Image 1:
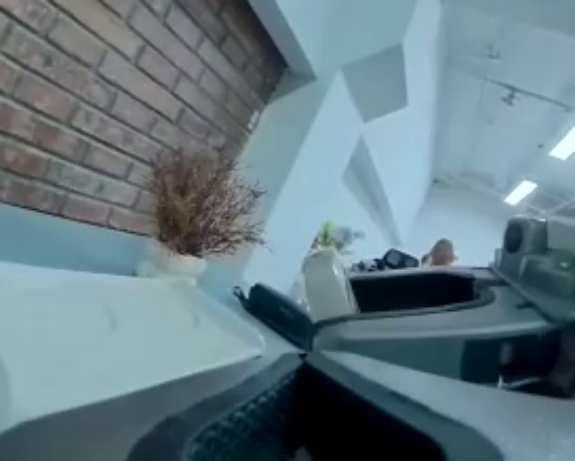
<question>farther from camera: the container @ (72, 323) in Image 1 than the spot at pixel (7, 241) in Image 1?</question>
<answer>no</answer>
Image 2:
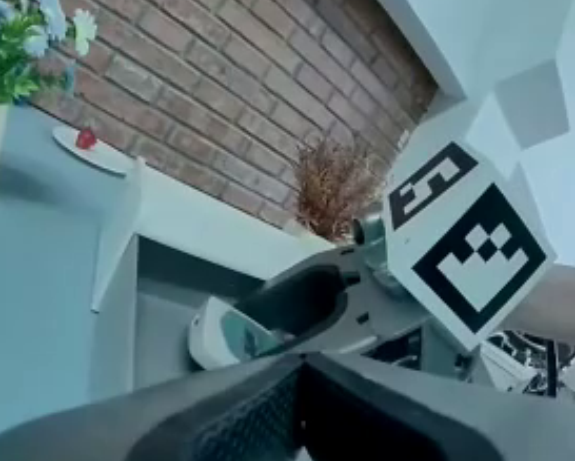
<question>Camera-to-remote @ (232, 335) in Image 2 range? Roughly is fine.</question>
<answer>19 centimeters</answer>
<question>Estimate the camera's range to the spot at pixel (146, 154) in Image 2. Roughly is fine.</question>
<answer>65 centimeters</answer>
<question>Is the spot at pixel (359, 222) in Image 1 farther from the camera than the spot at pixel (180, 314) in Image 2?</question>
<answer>yes</answer>
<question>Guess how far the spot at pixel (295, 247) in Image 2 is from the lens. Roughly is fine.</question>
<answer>39 centimeters</answer>
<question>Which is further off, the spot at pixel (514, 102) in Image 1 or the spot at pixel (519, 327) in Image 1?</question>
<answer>the spot at pixel (514, 102) in Image 1</answer>
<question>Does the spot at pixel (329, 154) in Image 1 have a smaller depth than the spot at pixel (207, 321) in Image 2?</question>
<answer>no</answer>
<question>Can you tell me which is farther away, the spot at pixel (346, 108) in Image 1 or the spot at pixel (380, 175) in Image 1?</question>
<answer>the spot at pixel (380, 175) in Image 1</answer>
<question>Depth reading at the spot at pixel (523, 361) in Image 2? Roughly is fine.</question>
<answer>108 centimeters</answer>
